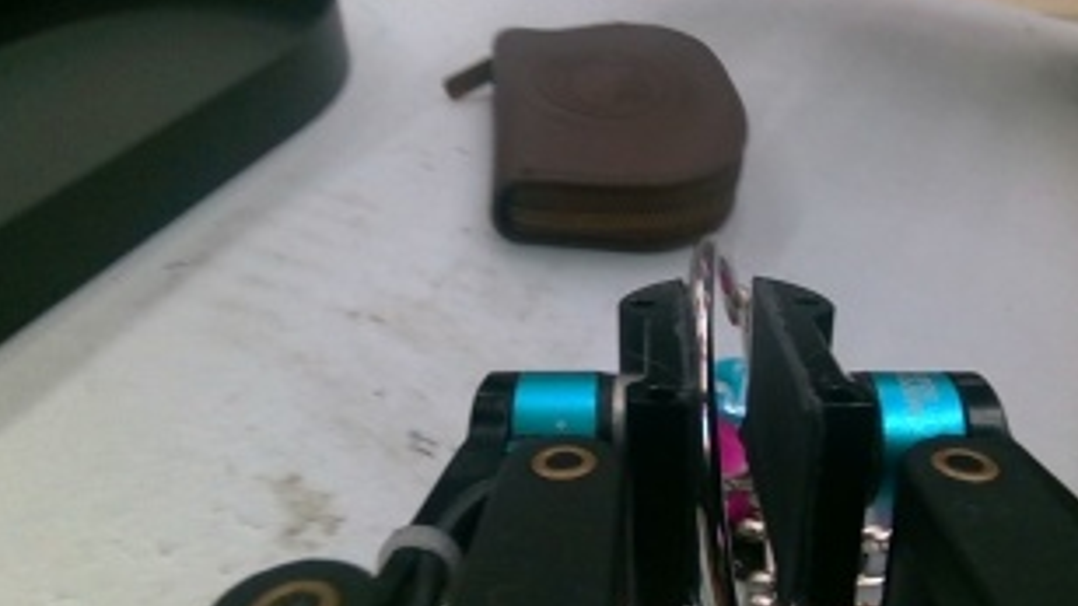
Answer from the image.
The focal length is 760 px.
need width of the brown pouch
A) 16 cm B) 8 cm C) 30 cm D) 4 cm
B)
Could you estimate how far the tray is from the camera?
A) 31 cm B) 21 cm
A)
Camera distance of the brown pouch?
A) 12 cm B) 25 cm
B)
